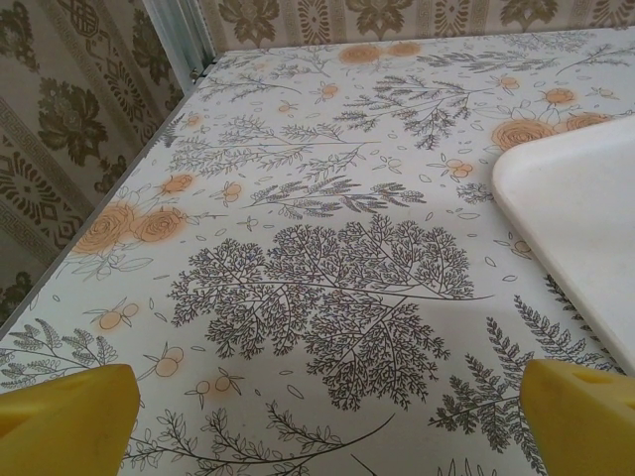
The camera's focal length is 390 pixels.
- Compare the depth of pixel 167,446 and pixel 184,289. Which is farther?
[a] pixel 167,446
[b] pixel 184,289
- b
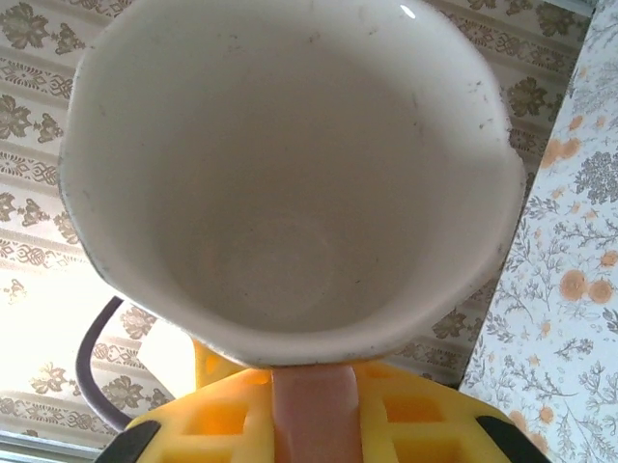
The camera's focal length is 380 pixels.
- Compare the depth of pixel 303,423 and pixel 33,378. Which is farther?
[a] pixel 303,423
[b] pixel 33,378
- b
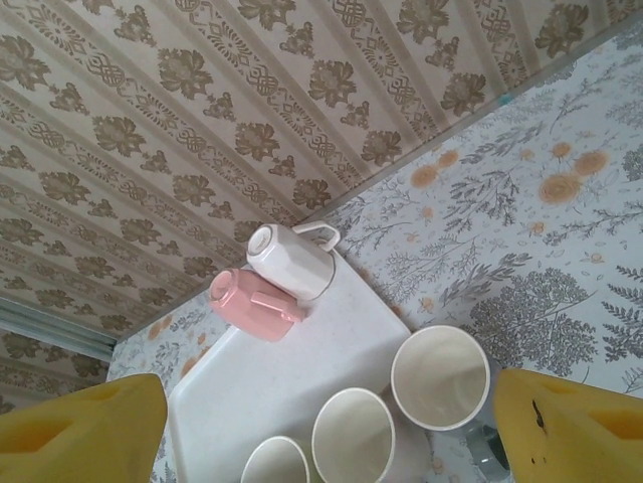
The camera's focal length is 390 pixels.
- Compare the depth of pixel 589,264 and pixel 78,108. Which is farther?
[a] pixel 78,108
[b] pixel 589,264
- a
